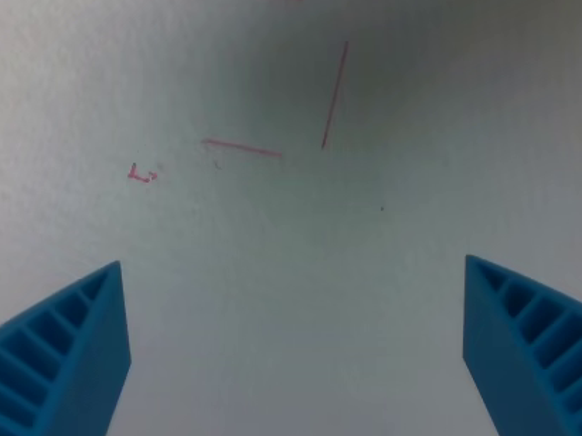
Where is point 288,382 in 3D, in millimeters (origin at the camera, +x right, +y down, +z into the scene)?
(-1, 77, 401)

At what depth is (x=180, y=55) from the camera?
336mm

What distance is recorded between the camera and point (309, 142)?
1.154 ft

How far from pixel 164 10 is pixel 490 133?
0.457 feet

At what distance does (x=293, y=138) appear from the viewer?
35.1cm

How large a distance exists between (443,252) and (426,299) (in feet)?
0.079

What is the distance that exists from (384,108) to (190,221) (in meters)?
0.095

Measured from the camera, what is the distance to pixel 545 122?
0.350m

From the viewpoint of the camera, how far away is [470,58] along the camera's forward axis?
33.8cm

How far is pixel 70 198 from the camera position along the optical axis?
0.361m

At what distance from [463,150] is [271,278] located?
10.0 centimetres

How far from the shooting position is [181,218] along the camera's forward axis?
1.198 feet

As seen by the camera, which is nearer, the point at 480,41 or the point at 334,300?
the point at 480,41

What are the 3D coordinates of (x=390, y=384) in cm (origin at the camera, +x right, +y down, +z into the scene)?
(4.7, 7.8, 40.2)

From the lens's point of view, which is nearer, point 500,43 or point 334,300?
point 500,43

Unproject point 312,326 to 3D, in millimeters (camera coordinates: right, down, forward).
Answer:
(10, 49, 389)

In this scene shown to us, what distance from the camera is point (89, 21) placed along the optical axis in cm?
32.9

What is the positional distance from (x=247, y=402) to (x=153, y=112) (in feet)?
0.485

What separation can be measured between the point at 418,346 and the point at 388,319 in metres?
0.020

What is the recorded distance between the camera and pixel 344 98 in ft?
1.129
